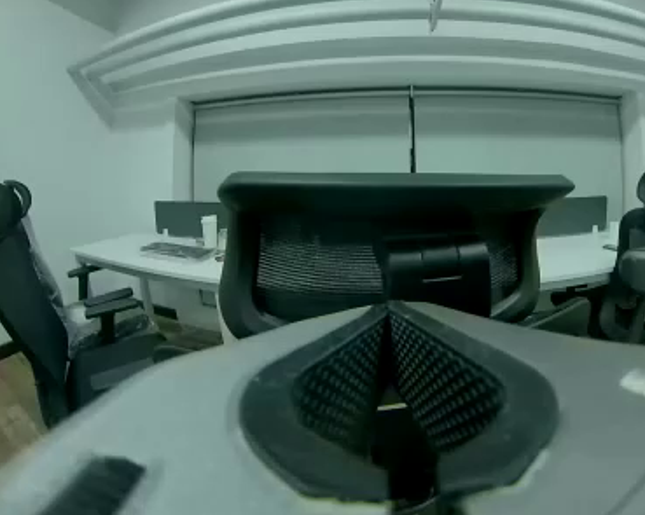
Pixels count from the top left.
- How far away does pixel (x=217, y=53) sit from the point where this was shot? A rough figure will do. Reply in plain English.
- Looking through the camera, pixel (x=217, y=53) is about 1315 millimetres away.
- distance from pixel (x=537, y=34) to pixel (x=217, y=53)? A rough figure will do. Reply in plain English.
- The Euclidean distance from pixel (x=537, y=34) to pixel (x=217, y=53) measures 1992 millimetres.
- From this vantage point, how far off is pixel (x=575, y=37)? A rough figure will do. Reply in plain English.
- Measured from the camera, pixel (x=575, y=37) is 736 millimetres away.
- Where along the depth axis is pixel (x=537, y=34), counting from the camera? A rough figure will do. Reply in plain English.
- From the look of it, pixel (x=537, y=34) is 813 millimetres from the camera.
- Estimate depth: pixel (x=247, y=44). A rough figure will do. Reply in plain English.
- The range from the camera to pixel (x=247, y=44) is 1256 millimetres.
